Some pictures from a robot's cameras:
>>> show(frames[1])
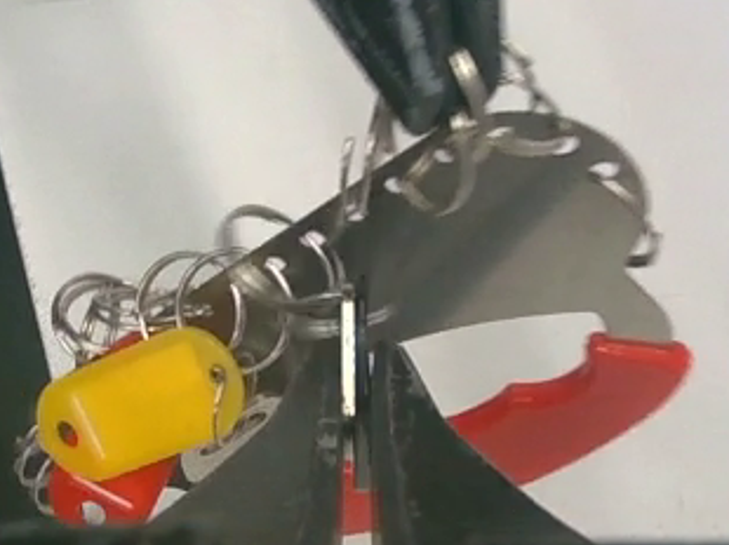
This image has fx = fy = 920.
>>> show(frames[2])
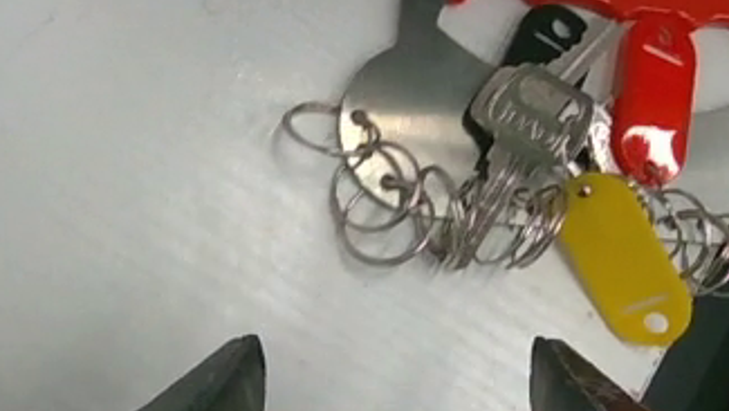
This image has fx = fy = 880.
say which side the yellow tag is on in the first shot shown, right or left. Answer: Left.
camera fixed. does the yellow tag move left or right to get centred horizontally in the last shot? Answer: Left.
